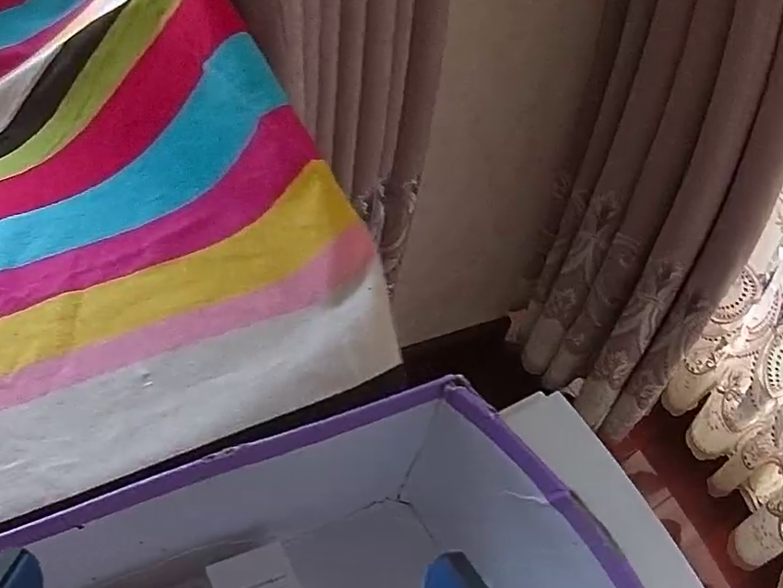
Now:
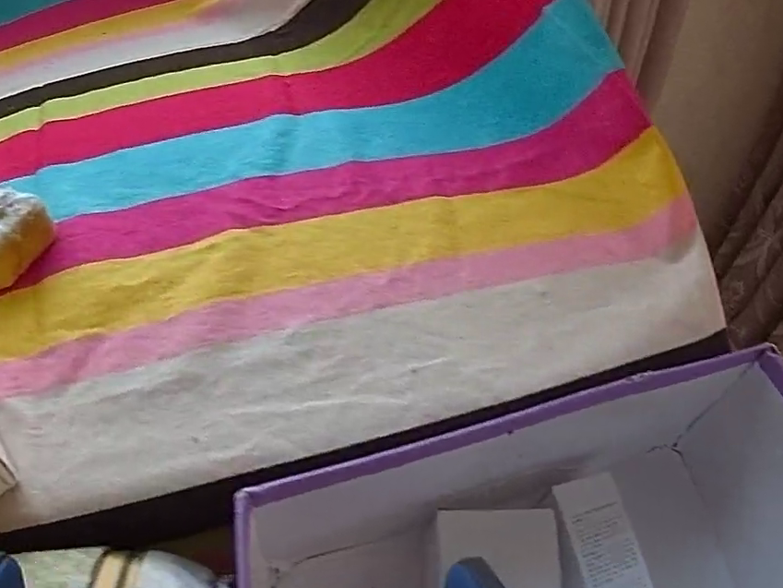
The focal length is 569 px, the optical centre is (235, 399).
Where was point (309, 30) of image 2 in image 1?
[22, 131]
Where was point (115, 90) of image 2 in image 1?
out of view
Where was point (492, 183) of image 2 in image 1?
[132, 264]
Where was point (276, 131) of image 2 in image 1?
out of view
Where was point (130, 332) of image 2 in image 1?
out of view
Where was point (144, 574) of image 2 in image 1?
out of view
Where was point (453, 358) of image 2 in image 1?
[29, 460]
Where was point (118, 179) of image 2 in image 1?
out of view
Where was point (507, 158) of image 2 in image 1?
[159, 232]
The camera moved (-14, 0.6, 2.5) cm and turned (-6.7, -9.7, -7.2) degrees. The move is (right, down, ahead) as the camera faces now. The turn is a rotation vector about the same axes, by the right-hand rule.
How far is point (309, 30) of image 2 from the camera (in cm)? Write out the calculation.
Same point in image 1: (22, 131)
Lens distortion: too large to triangulate
Depth by eye ≈ 39.3 cm
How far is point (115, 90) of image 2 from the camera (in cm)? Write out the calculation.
Same point in image 1: out of view, so can't triangulate
Depth by eye ≈ 38.2 cm
